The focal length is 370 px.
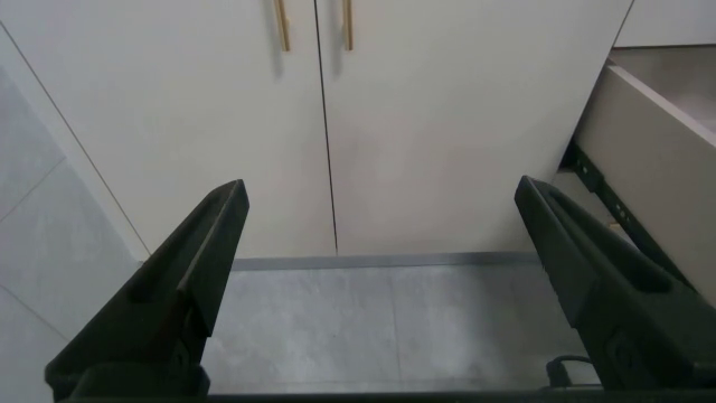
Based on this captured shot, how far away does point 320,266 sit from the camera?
906 mm

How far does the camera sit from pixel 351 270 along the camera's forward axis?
907 millimetres

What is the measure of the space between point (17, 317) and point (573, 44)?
0.877m

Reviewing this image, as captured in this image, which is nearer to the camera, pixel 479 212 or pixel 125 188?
pixel 125 188

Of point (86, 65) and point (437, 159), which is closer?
point (86, 65)

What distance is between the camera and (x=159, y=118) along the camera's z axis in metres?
0.551

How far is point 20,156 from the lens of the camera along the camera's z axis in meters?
0.510

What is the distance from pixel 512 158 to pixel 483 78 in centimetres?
16.9

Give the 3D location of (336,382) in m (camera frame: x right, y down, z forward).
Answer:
(-0.042, 0.348, 0.718)

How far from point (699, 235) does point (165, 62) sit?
2.308 ft

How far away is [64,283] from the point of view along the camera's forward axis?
58.8 cm

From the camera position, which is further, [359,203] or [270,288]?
[270,288]

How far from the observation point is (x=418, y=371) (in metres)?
0.730

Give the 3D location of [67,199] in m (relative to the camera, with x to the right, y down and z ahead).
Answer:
(-0.481, -0.012, 0.594)

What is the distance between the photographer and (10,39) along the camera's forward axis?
0.465 metres

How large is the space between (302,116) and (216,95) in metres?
0.129

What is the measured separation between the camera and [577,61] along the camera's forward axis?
0.517 meters

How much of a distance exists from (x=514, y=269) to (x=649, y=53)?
0.526 metres

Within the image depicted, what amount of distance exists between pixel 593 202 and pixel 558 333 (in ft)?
0.983

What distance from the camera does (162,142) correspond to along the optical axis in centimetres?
58.1

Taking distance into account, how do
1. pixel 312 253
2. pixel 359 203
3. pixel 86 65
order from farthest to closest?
pixel 312 253 → pixel 359 203 → pixel 86 65

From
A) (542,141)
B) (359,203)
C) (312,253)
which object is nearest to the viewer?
(542,141)

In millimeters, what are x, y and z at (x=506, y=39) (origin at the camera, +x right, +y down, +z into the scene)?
(205, -230, 492)
